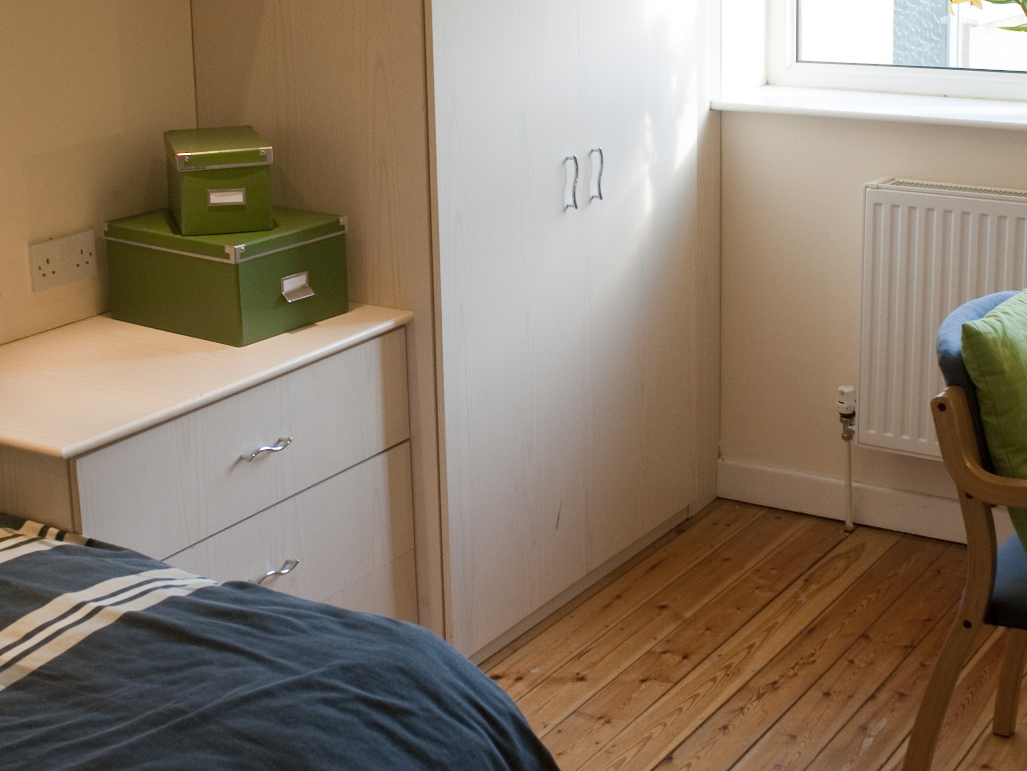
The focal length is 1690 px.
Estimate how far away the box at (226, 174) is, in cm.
308.7
